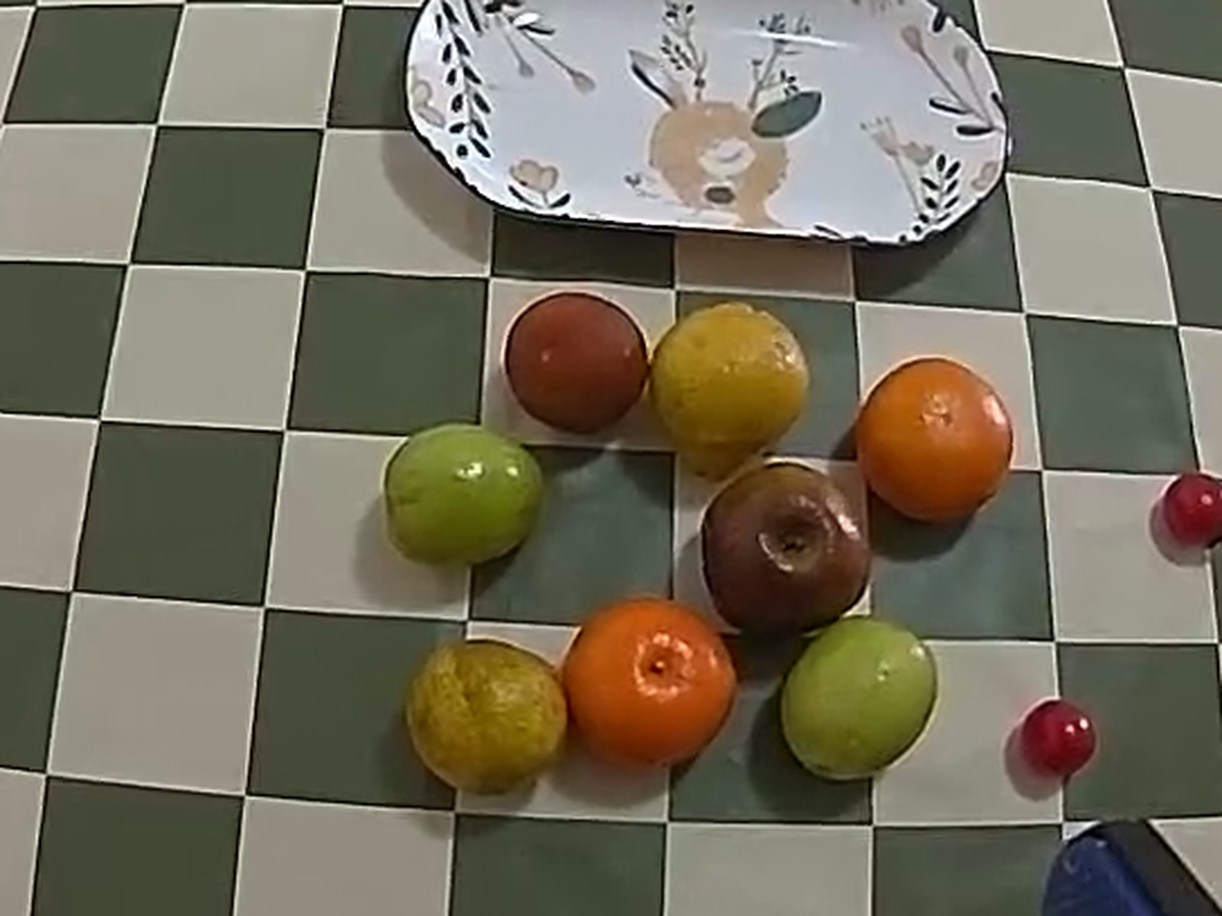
Suppose the plate seen at 579,79 gets the label 'larger item' and the dark red apple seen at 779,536 gets 'smaller item'. Is that labeling mistaken?
Answer: No.
If someone assumed the plate seen at 579,79 was exactly as large as the dark red apple, would they underestimate or overestimate the size of the plate seen at 579,79?
Answer: Underestimate.
